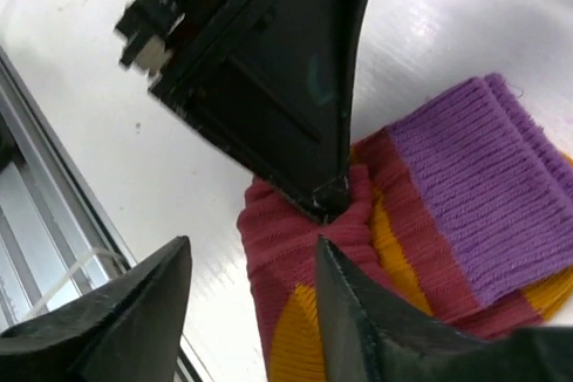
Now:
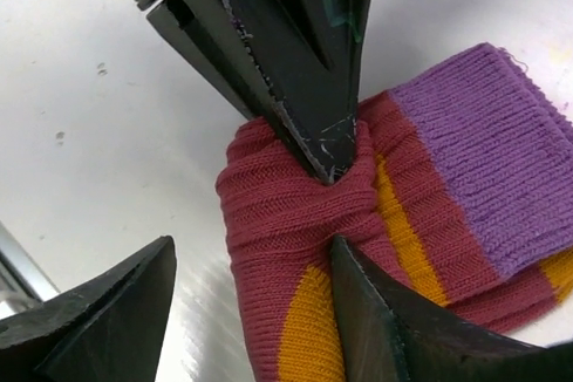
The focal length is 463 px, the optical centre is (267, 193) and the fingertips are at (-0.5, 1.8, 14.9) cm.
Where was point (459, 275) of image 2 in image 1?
[446, 302]
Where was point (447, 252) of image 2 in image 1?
[435, 281]
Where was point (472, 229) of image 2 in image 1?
[458, 260]
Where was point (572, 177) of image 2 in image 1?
[549, 212]
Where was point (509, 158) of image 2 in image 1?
[492, 193]
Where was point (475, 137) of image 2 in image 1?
[461, 174]
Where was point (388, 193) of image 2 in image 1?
[384, 228]
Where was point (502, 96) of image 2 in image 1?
[488, 132]
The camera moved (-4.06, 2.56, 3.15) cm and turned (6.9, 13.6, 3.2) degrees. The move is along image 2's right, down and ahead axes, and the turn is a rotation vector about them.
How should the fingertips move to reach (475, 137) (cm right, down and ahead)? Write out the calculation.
Same point in image 1: (461, 174)
Lens distortion: small
Corrected for the turn = (461, 174) rotated by (-6.9, -13.6, -3.2) degrees = (342, 222)
Parallax in x = 342 - 475 = -133 px
Pixels from centre = 342 - 267 = 75 px
Depth = (focal length * move right - pixels from centre * move ahead) / parallax = (463 * (-4.06) - 75 * 3.15) / (-133) = (-1879.78 - 236.25) / (-133) = -2116.03 / (-133) = 15.9 cm
Right of the camera = (x - centre x) * depth / focal length = (475 - 267) * 15.9 / 463 = 7.1 cm
Down from the camera = (y - centre y) * depth / focal length = (137 - 193) * 15.9 / 463 = -1.9 cm
From the fingertips = (right, down, depth) - fingertips = (7.1, -1.9, 15.9) - (-0.5, 1.8, 14.9) = (7.6, -3.7, 1.0) cm
Between the fingers? no
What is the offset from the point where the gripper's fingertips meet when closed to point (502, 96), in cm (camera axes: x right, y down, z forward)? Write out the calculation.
Same point in image 1: (488, 132)
Lens distortion: small
Corrected for the turn = (488, 132) rotated by (-6.9, -13.6, -3.2) degrees = (361, 183)
Parallax in x = 361 - 502 = -141 px
Pixels from centre = 361 - 267 = 94 px
Depth = (focal length * move right - pixels from centre * move ahead) / parallax = (463 * (-4.06) - 94 * 3.15) / (-141) = (-1879.78 - 296.1) / (-141) = -2175.88 / (-141) = 15.4 cm
Right of the camera = (x - centre x) * depth / focal length = (502 - 267) * 15.4 / 463 = 7.8 cm
Down from the camera = (y - centre y) * depth / focal length = (96 - 193) * 15.4 / 463 = -3.2 cm
From the fingertips = (right, down, depth) - fingertips = (7.8, -3.2, 15.4) - (-0.5, 1.8, 14.9) = (8.3, -5.0, 0.5) cm
Between the fingers? no
